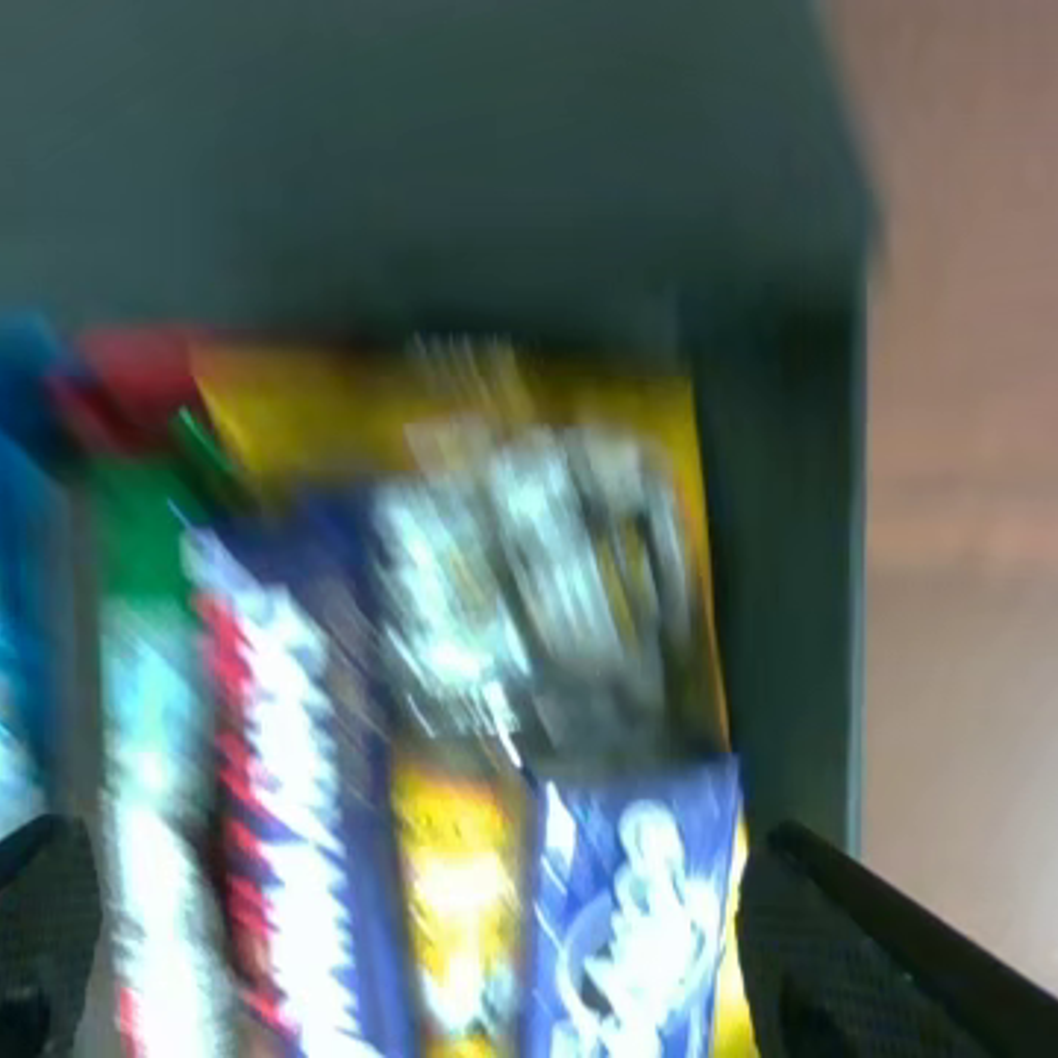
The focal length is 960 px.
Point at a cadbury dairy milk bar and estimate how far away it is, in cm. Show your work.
Location: (280, 574)
Opposite edges: (220, 792), (387, 774)
Apparent size = √((387 − 220)² + (792 − 774)²) = 168 px
Real size ≈ 2.9 cm
Distance from the camera = focal length × real size / apparent size = 960 × 2.9 / 168 = 16.6 cm
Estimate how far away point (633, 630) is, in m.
0.181
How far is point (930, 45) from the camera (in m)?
0.226
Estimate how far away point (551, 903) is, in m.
0.179
